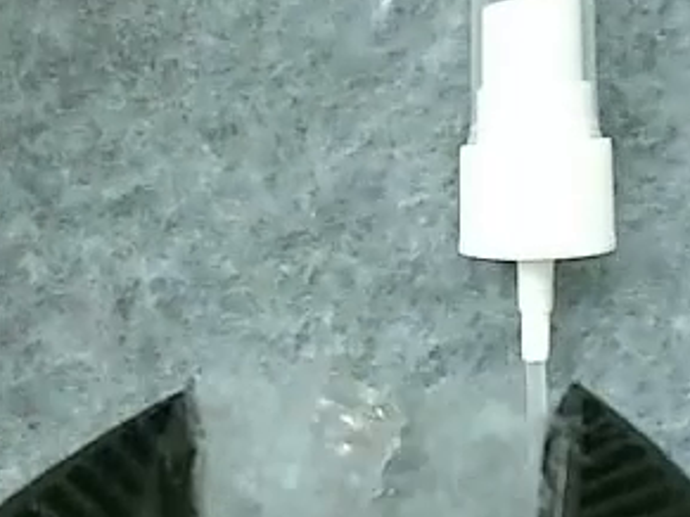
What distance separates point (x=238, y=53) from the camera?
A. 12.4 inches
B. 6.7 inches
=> B
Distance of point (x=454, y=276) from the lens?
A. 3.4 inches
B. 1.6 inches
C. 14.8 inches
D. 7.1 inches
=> D
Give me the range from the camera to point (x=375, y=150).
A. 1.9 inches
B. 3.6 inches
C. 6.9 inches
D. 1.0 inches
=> C
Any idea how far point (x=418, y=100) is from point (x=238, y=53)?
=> 1.2 inches
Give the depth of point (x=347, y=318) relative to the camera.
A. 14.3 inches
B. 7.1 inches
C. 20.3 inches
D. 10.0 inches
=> B
